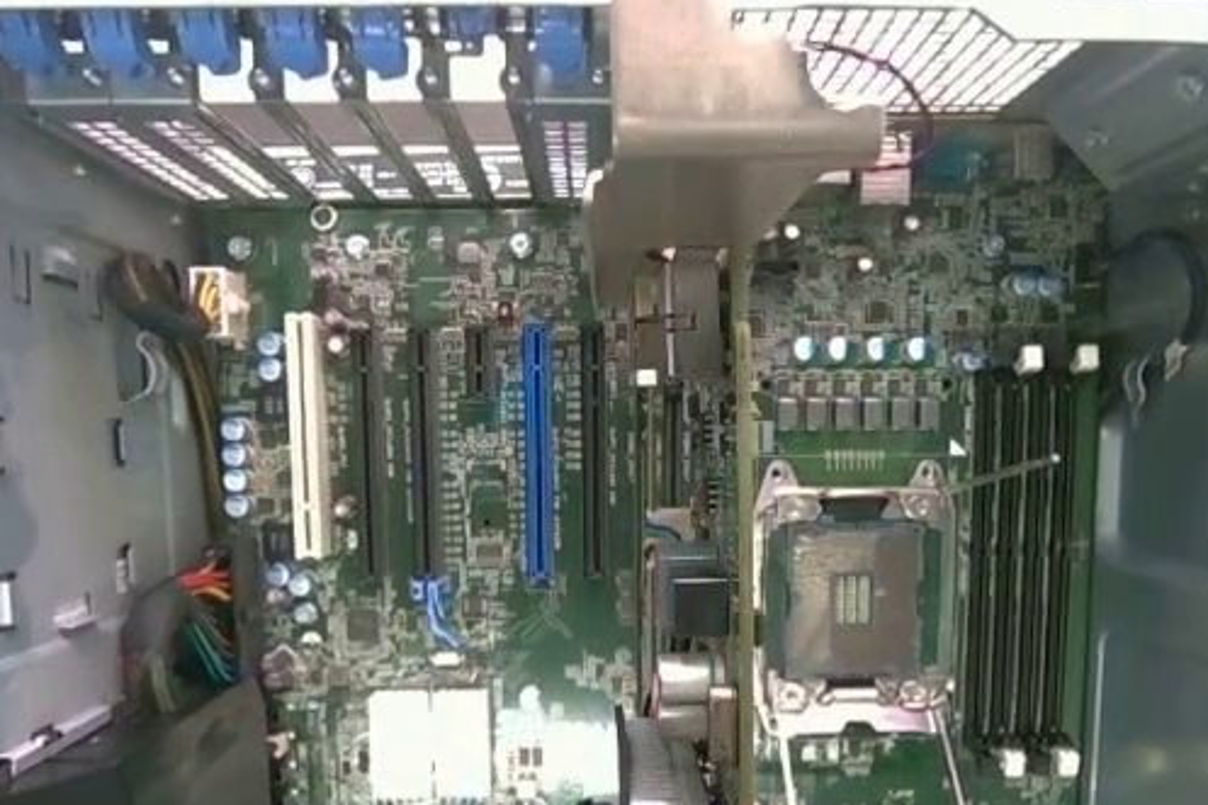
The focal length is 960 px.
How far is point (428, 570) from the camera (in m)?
0.349
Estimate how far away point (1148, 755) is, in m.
0.324
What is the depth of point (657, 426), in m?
0.345
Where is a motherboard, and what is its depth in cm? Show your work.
Location: (467, 458)
Edge pixels: (267, 591), (1086, 538)
Span in the image = √((1086 - 267)² + (591 - 538)²) = 821 px
Actual span ≈ 30.4 cm
Depth = focal length · actual span / span in the image = 960 · 30.4 / 821 = 35.5 cm
